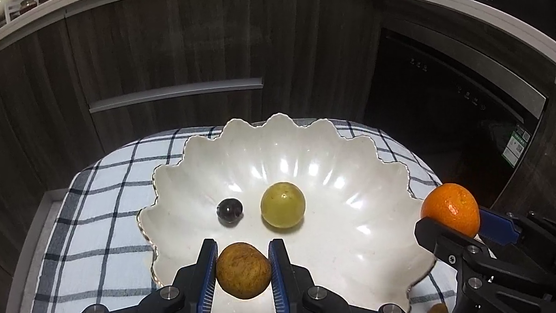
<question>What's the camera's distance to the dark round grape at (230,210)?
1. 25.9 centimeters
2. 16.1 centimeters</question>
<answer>1. 25.9 centimeters</answer>
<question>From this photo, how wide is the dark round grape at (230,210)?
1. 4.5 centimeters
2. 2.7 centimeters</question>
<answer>2. 2.7 centimeters</answer>
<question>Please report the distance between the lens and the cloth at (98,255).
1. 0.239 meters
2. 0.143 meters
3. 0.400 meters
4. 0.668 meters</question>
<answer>1. 0.239 meters</answer>
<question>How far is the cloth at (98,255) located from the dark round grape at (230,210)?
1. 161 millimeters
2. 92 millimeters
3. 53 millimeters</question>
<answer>1. 161 millimeters</answer>
